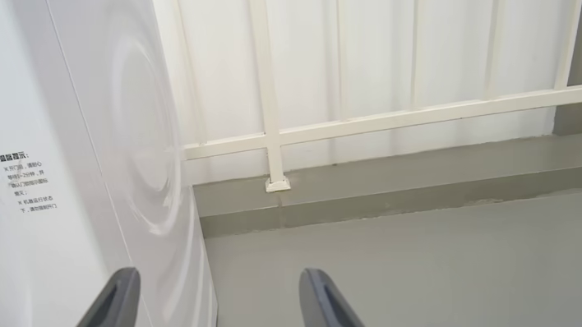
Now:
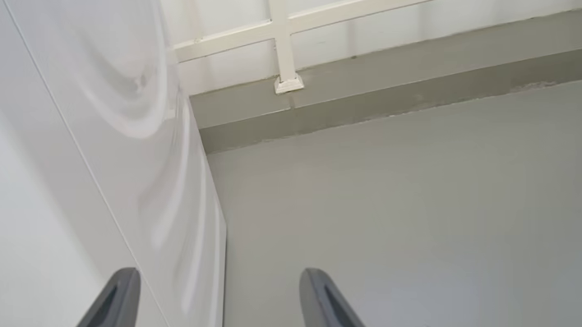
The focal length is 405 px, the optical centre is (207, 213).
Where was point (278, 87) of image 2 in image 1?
[268, 186]
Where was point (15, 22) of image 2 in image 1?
[100, 170]
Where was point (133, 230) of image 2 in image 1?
[151, 306]
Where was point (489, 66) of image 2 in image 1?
[447, 183]
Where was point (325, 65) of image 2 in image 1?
[310, 169]
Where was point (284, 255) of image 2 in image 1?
out of view
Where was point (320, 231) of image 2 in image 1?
[299, 316]
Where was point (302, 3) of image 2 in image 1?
[292, 120]
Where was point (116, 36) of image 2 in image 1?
[150, 162]
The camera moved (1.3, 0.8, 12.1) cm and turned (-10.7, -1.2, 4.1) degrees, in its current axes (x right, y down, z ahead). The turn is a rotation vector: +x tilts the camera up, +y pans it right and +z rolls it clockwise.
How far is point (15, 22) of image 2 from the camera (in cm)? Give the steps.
In image 1: (100, 170)
Lens distortion: small
Corrected for the turn = (100, 170) rotated by (10.7, 1.2, -4.1) degrees = (100, 99)
Disparity in x = 100 - 15 = 85 px
Pixels from centre = 100 - 207 = -107 px
Depth = (focal length × move right - pixels from centre × move ahead) / disparity = (405 × 1.3 - (-107) × 12.1) / 85 = (526.5 - (-1294.7)) / 85 = 1821.2 / 85 = 21.4 cm
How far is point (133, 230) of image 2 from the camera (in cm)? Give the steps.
In image 1: (151, 306)
Lens distortion: small
Corrected for the turn = (151, 306) rotated by (10.7, 1.2, -4.1) degrees = (165, 232)
Disparity in x = 165 - 133 = 32 px
Pixels from centre = 165 - 207 = -42 px
Depth = (focal length × move right - pixels from centre × move ahead) / disparity = (405 × 1.3 - (-42) × 12.1) / 32 = (526.5 - (-508.2)) / 32 = 1034.7 / 32 = 32.3 cm
